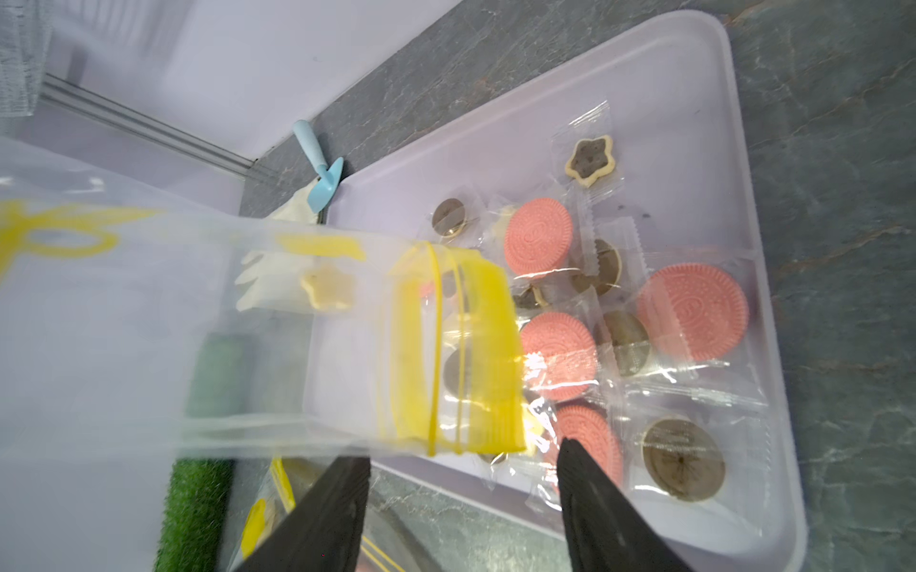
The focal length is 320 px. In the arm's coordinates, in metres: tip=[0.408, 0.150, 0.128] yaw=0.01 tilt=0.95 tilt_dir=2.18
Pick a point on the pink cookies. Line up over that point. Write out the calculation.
Pink cookies: at (537, 236)
Spot straight below the gripper: (573, 425)
Error right in the picture ≈ -0.013 m
Error up in the picture ≈ 0.100 m
Picture right, in the arm's axes = (cos(yaw), sin(yaw)) = (cos(0.01), sin(0.01)) = (1.000, 0.010)
Picture up, in the arm's axes = (-sin(yaw), cos(yaw)) = (-0.010, 1.000)
Move = error right · picture right + error up · picture up = -0.013 · (1.000, 0.010) + 0.100 · (-0.010, 1.000) = (-0.014, 0.100) m
Goal = tip + move = (0.408, 0.150) + (-0.014, 0.100) = (0.394, 0.250) m
Distance to move = √((-0.014)² + 0.100²) = 0.101 m
Already lined up (within 0.02 m)? 0.101 ≥ 0.02, so no
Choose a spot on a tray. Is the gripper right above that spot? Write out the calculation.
Tray: at (694, 73)
Spot straight below the gripper: (573, 425)
Error right in the picture ≈ 0.077 m
Error up in the picture ≈ 0.172 m
Picture right, in the arm's axes = (cos(yaw), sin(yaw)) = (cos(0.01), sin(0.01)) = (1.000, 0.010)
Picture up, in the arm's axes = (-sin(yaw), cos(yaw)) = (-0.010, 1.000)
Move = error right · picture right + error up · picture up = 0.077 · (1.000, 0.010) + 0.172 · (-0.010, 1.000) = (0.075, 0.173) m
Goal = tip + move = (0.408, 0.150) + (0.075, 0.173) = (0.483, 0.323) m
Distance to move = √(0.075² + 0.173²) = 0.189 m
Lined up (within 0.02 m)? 0.189 ≥ 0.02, so no
